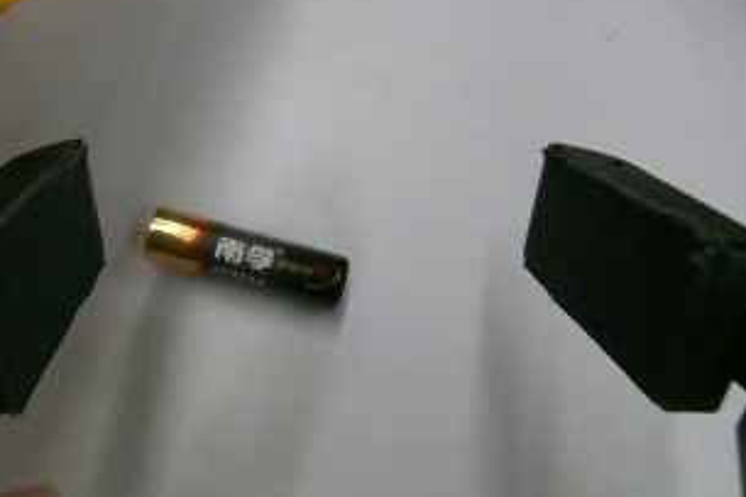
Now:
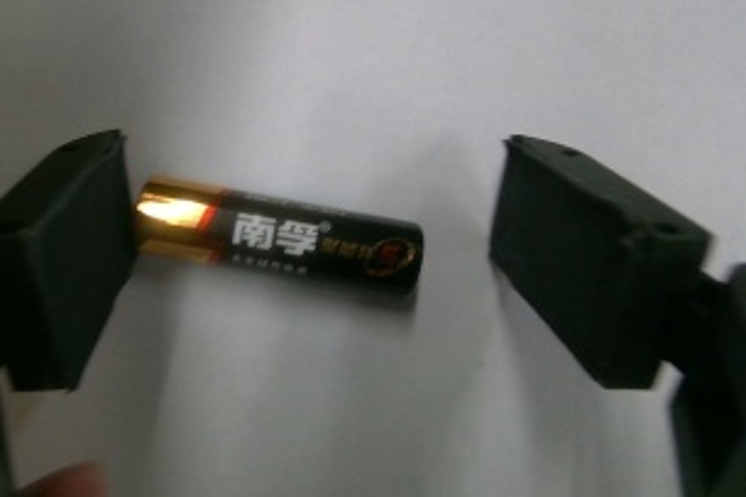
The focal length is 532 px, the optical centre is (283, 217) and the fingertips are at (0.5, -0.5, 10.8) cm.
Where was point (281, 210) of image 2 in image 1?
[250, 237]
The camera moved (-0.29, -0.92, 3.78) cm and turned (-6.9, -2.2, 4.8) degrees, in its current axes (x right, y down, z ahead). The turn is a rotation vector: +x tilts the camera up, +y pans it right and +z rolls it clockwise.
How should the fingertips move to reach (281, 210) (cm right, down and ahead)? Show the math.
Same point in image 1: (250, 237)
Lens distortion: small
Corrected for the turn = (250, 237) rotated by (6.9, 2.2, -4.8) degrees = (270, 175)
Parallax in y = 175 - 210 = -35 px
Pixels from centre = 175 - 217 = -42 px
Depth = (focal length * move down - pixels from centre * move ahead) / parallax = (532 * (-0.92) - (-42) * 3.78) / (-35) = (-489.44 - (-158.76)) / (-35) = -330.68 / (-35) = 9.4 cm
Right of the camera = (x - centre x) * depth / focal length = (281 - 283) * 9.4 / 532 = 0.0 cm
Down from the camera = (y - centre y) * depth / focal length = (210 - 217) * 9.4 / 532 = -0.1 cm
Offset = (right, down, depth) - fingertips = (0.0, -0.1, 9.4) - (0.5, -0.5, 10.8) = (-0.5, 0.4, -1.4) cm
Between the fingers? yes
